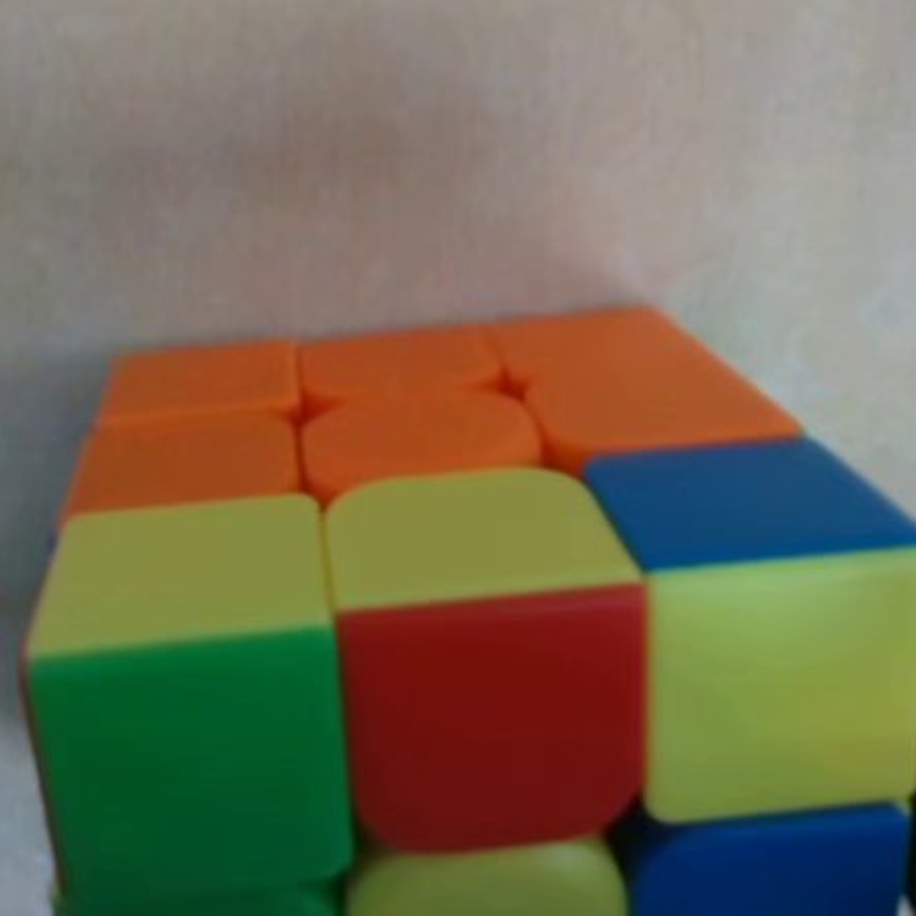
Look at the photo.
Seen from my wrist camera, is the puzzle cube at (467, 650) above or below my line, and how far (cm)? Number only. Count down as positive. -2.8
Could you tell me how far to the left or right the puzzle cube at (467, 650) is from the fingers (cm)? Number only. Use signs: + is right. 0.2
